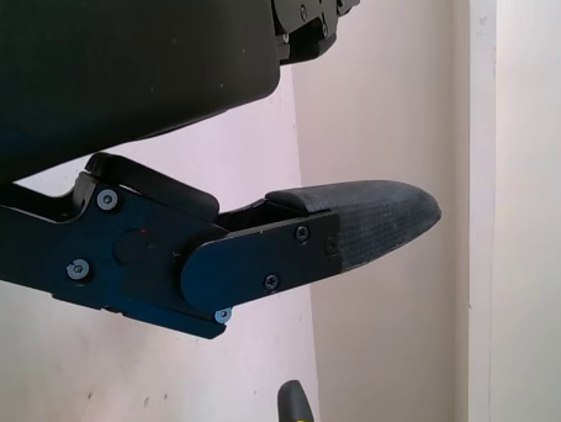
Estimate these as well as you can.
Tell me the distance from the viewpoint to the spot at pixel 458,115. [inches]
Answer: 16.1
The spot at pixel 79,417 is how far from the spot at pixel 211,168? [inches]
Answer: 5.8
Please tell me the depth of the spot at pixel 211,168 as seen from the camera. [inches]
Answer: 11.0
